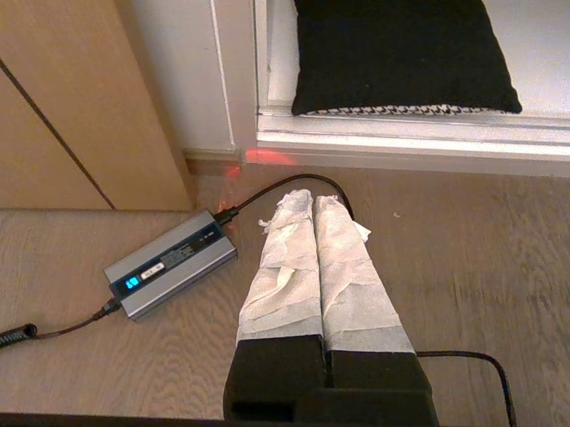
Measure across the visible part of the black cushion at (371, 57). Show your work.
Actual size ≈ 40.6 cm
Opposite edges: (299, 57), (503, 57)
Size in the image = 503 − 299 = 204 px
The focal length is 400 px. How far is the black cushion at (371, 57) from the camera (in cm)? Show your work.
Depth = focal length × actual size ÷ size in the image = 400 × 40.6 ÷ 204 = 79.6 cm
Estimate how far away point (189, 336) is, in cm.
70.3
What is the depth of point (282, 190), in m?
0.821
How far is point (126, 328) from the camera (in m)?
0.710
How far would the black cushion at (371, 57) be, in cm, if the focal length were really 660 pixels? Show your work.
Depth = focal length × actual size ÷ size in the image = 660 × 40.6 ÷ 204 = 131.4 cm
